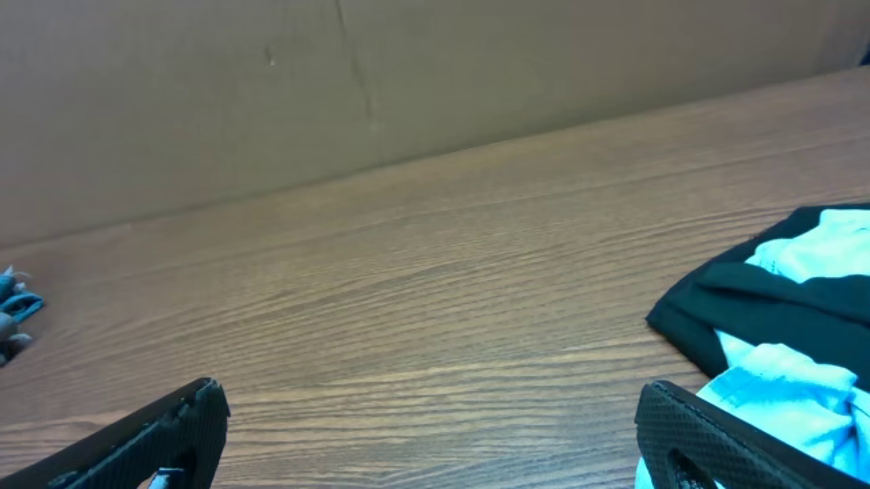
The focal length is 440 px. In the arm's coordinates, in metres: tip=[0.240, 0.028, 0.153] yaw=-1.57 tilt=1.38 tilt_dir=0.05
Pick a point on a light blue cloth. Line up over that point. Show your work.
Light blue cloth: pixel (795, 395)
Where the gripper would land: below the image
Offset right in the image ≈ 0.145 m
Offset up in the image ≈ 0.071 m
Image right, in the arm's axes = (cos(yaw), sin(yaw)) = (cos(-1.57), sin(-1.57)) = (0.001, -1.000)
Image up, in the arm's axes = (-sin(yaw), cos(yaw)) = (1.000, 0.001)
Move = offset right × image right + offset up × image up = 0.145 × (0.001, -1.000) + 0.071 × (1.000, 0.001) = (0.071, -0.145) m
New position = tip + move = (0.240, 0.028) + (0.071, -0.145) = (0.311, -0.117) m
Length of the move = √(0.071² + (-0.145)²) = 0.161 m
Lined up before moving (within 0.02 m)? 0.161 ≥ 0.02, so no
